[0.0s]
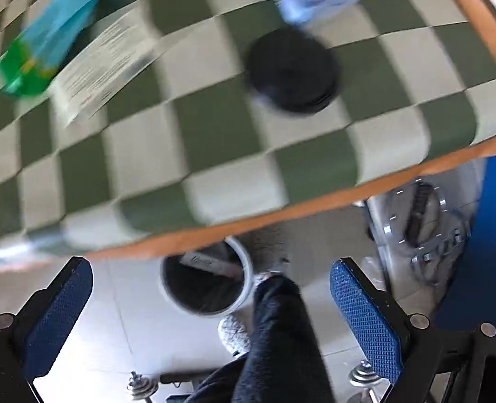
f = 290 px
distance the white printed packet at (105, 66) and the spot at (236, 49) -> 145 mm
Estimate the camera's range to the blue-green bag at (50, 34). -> 239 mm
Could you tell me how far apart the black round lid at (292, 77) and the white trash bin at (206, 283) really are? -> 762 mm
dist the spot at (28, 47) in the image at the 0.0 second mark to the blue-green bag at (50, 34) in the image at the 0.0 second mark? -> 43 mm
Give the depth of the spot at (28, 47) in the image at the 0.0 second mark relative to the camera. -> 245 mm
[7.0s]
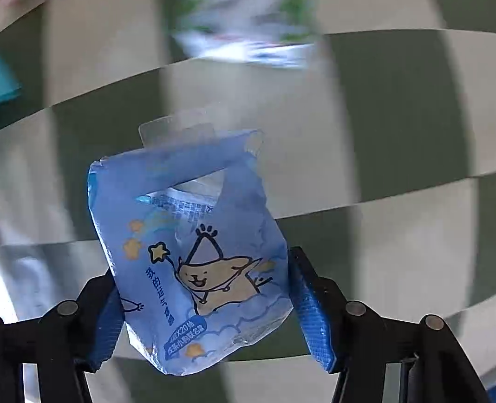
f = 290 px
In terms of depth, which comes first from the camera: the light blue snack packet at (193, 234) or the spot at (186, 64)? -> the light blue snack packet at (193, 234)
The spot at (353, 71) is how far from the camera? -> 123 mm
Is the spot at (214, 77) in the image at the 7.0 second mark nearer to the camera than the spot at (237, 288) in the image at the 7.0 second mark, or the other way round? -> the spot at (237, 288) in the image at the 7.0 second mark
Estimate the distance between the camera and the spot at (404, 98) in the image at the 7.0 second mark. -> 123 mm
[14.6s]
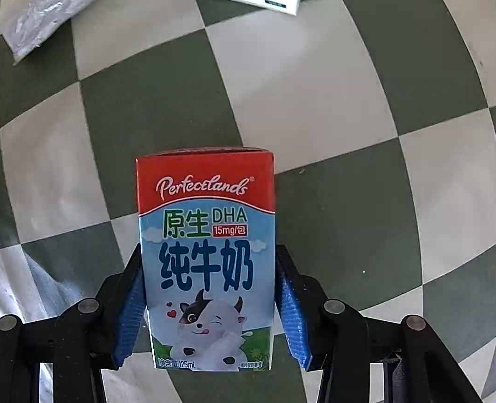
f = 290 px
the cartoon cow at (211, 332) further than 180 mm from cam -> no
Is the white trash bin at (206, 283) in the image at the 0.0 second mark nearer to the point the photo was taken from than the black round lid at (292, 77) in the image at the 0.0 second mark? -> no
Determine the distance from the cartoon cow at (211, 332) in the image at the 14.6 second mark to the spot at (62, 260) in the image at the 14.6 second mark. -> 99 mm
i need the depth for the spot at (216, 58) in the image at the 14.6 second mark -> 118 mm
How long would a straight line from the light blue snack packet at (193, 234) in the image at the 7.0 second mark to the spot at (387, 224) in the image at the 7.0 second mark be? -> 100 mm
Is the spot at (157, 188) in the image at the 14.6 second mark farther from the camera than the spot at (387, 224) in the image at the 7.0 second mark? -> no
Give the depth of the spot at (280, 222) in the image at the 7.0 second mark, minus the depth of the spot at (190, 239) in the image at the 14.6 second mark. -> 43 mm
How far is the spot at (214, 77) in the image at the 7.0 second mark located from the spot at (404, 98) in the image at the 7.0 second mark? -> 97 mm
